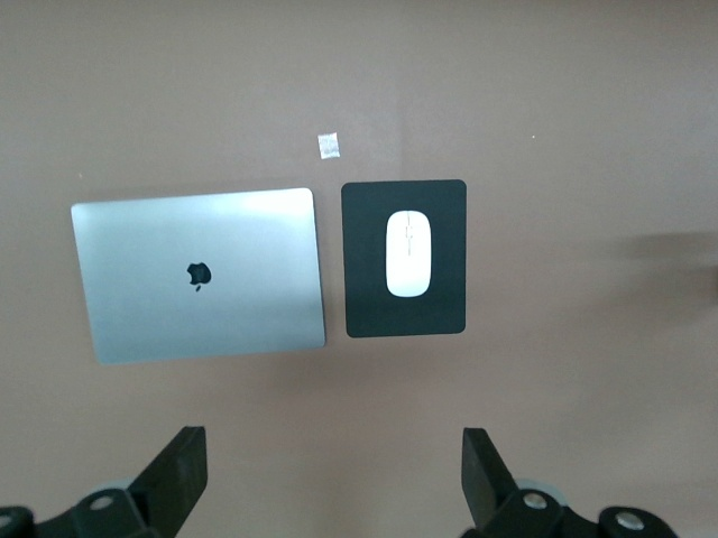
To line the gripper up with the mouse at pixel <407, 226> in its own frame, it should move 7 cm to the right and 9 cm up.
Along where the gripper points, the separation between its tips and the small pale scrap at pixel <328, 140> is 40 cm.
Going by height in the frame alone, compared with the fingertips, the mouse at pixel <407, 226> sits higher.
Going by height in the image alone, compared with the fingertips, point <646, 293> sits higher.
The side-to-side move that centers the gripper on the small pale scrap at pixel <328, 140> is 3 cm to the left.
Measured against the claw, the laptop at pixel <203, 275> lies left.
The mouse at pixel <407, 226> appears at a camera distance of 57 cm.
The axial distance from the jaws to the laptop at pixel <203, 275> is 40 cm.
